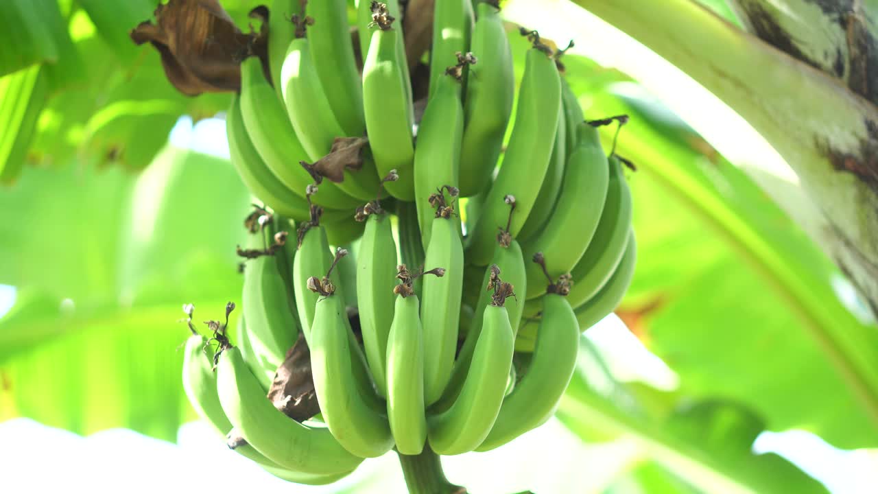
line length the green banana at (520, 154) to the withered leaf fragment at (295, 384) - 9.2 inches
